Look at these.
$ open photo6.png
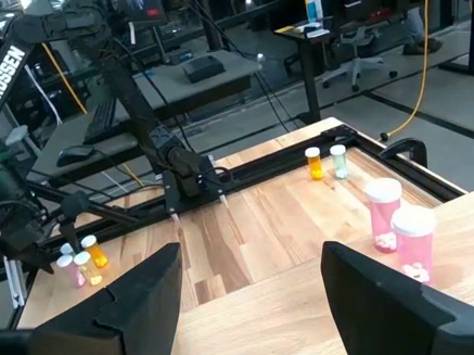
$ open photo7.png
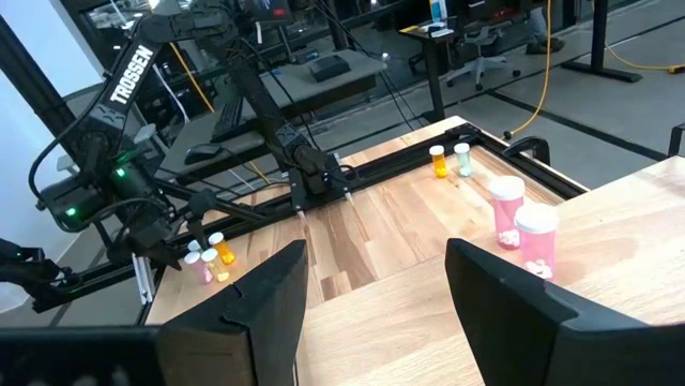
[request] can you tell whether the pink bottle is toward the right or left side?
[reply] right
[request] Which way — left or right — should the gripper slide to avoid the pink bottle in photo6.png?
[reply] left
